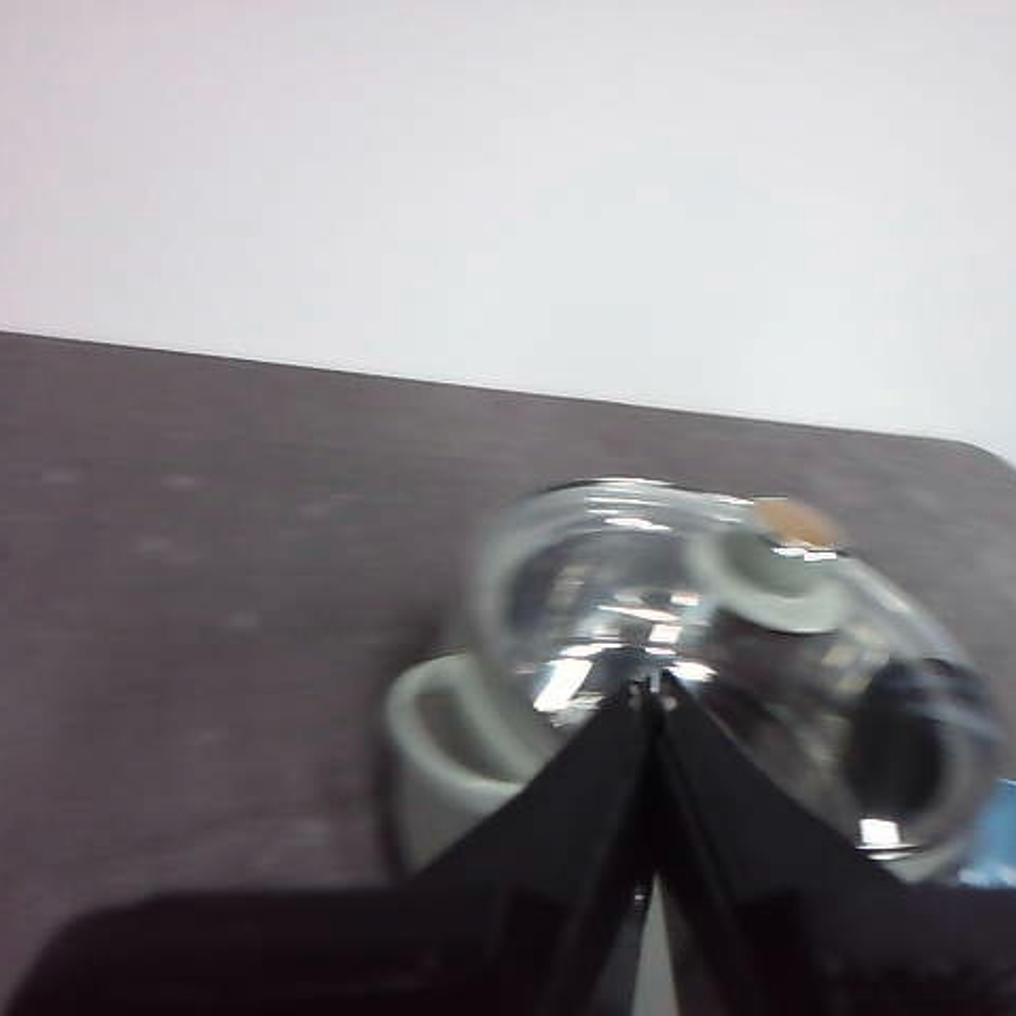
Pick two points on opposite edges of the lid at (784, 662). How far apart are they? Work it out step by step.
Real size: about 24.0 cm
Endpoints: (477, 567), (998, 729)
Size in the image = sqrt((998 - 477)^2 + (729 - 567)^2) = 546 px
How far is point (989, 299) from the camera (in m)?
1.107
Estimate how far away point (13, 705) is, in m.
0.417
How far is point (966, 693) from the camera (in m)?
0.443
